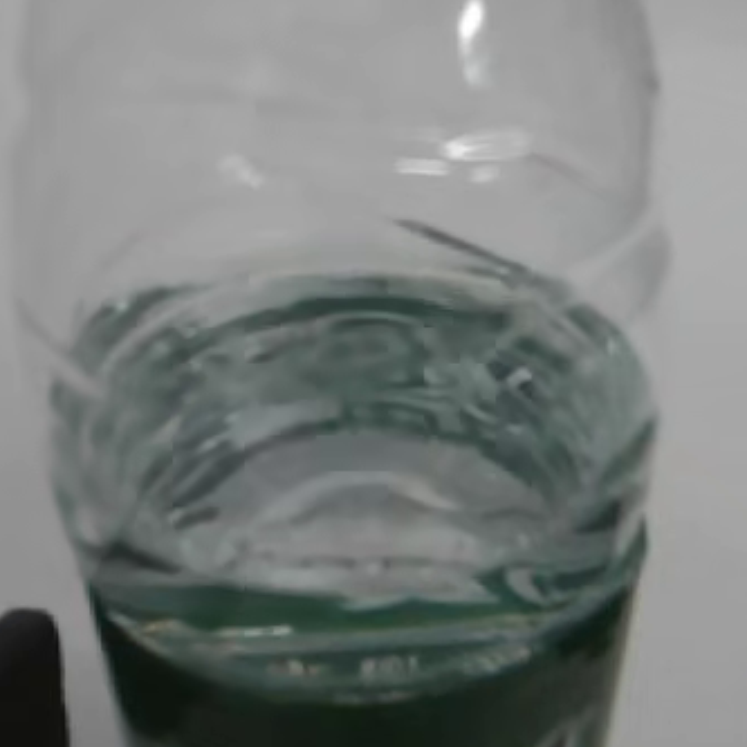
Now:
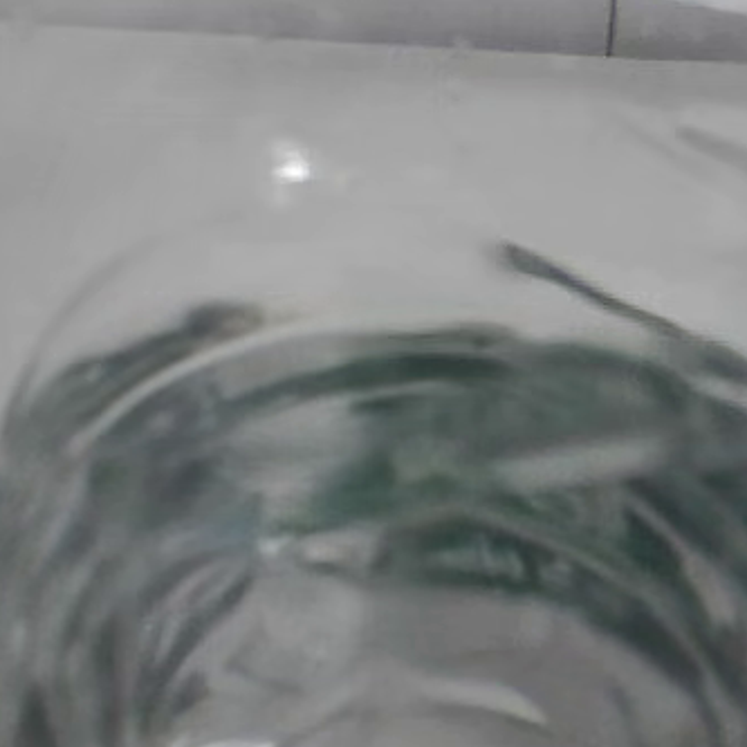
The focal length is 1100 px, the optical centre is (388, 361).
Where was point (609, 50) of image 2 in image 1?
out of view
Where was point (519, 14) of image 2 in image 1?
out of view
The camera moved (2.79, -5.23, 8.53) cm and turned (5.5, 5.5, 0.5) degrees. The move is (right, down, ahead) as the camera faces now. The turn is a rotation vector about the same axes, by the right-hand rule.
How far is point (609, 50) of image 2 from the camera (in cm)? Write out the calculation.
Match in image 1: out of view, so can't triangulate
Depth by eye ~ 67.1 cm
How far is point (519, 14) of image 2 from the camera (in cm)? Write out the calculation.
Match in image 1: out of view, so can't triangulate
Depth by eye ~ 66.1 cm
